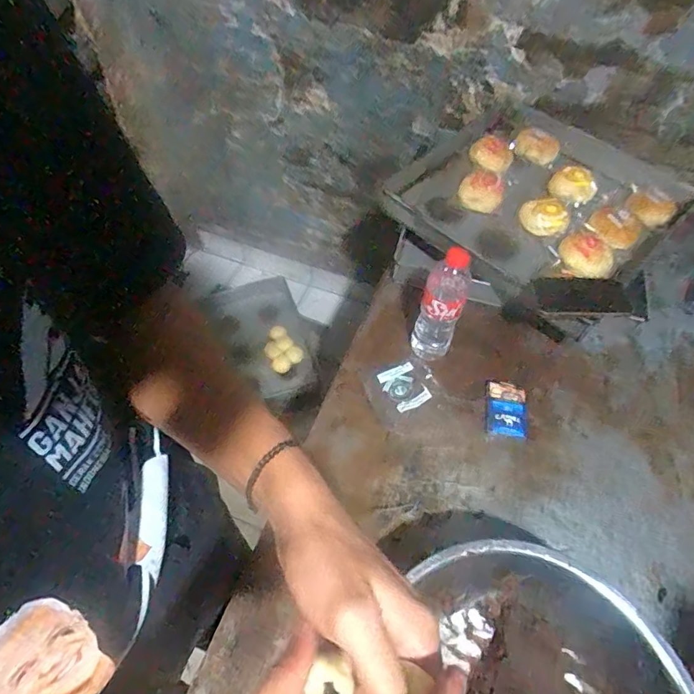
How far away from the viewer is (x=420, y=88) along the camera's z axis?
4.097 ft

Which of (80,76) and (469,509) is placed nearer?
(80,76)

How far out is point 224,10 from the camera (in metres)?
1.255

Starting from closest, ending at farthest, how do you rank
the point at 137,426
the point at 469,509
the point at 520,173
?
the point at 137,426 → the point at 469,509 → the point at 520,173

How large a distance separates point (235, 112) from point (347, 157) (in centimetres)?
39.1

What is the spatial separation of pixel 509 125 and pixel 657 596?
1.056 m

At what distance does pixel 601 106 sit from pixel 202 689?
133.8 centimetres

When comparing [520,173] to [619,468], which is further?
[520,173]

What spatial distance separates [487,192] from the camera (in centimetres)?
95.2

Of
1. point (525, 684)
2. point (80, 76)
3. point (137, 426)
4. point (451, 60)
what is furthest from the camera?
point (451, 60)

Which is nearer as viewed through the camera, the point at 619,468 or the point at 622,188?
the point at 619,468

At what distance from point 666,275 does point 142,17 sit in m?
1.522

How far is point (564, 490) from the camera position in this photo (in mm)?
728

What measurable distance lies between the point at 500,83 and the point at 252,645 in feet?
4.048

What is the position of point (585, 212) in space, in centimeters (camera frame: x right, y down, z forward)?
(49.6, -27.9, 99.2)

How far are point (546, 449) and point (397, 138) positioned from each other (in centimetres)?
92.0

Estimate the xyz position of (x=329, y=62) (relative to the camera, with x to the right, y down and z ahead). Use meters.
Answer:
(-0.044, -0.725, 1.214)

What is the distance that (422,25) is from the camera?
1119mm

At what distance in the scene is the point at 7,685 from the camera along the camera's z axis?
0.260m

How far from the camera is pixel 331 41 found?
1165 millimetres

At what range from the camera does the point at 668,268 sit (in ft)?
3.111

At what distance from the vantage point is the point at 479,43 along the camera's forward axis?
1.100 meters

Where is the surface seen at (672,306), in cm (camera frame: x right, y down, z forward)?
(64.0, -7.9, 93.7)
